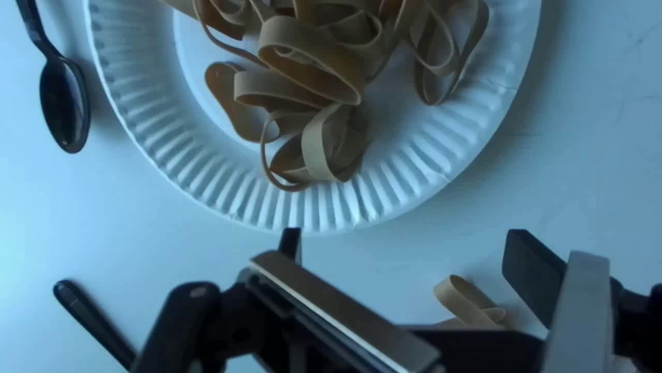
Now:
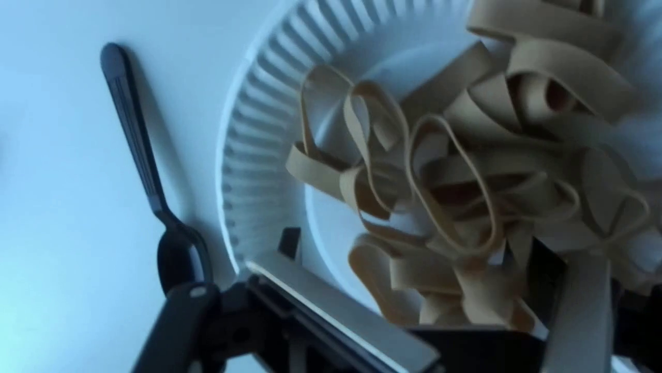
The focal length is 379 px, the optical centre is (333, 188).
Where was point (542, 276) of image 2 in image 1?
on the gripper
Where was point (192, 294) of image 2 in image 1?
on the gripper
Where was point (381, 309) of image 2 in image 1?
[234, 126]
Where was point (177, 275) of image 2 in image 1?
[59, 106]
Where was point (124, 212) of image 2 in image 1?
[10, 50]
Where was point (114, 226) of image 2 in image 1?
[1, 66]
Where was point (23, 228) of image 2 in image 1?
out of view
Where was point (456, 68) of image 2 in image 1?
out of view
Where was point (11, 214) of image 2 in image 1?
out of view
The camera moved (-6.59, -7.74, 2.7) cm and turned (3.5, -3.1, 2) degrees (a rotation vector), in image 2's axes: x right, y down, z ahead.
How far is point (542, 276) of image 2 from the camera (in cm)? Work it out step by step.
In image 1: it moves with the camera, so can't triangulate
Estimated depth ~ 13.6 cm
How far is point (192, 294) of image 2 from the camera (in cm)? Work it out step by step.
In image 1: it moves with the camera, so can't triangulate
Estimated depth ~ 9.9 cm
